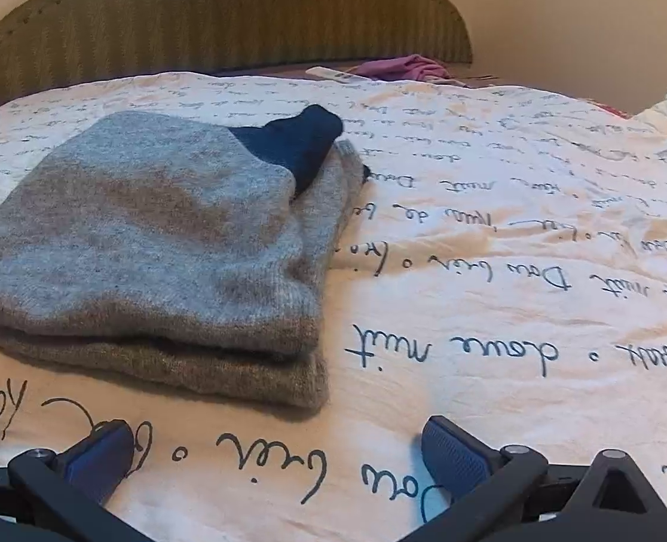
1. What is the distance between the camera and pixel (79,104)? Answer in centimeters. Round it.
About 63 centimeters.
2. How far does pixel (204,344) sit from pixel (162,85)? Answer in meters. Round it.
About 0.70 meters.
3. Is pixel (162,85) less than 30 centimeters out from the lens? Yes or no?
No.
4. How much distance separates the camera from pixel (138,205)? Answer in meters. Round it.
About 0.21 meters.
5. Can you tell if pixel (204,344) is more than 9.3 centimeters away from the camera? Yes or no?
Yes.
